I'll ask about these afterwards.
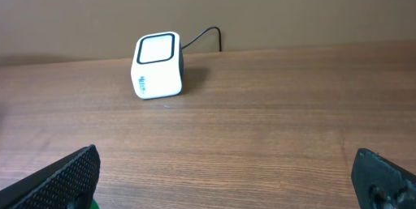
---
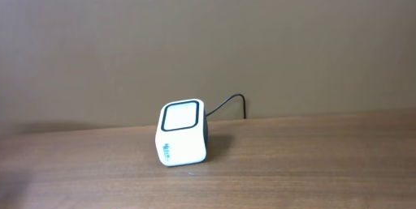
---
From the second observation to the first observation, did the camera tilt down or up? Down
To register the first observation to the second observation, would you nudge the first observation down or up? Down
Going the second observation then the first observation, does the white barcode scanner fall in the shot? No
